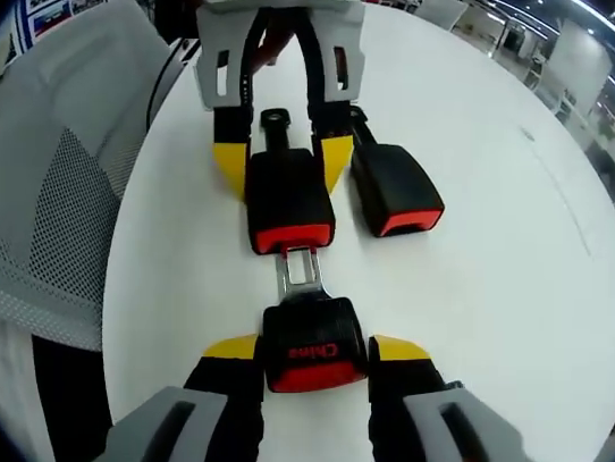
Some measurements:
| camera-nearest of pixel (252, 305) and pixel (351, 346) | pixel (351, 346) |
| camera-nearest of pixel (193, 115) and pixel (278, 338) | pixel (278, 338) |
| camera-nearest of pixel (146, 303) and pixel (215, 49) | pixel (215, 49) |
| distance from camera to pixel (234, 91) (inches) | 4.6 |
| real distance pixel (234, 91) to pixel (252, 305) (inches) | 5.1 |
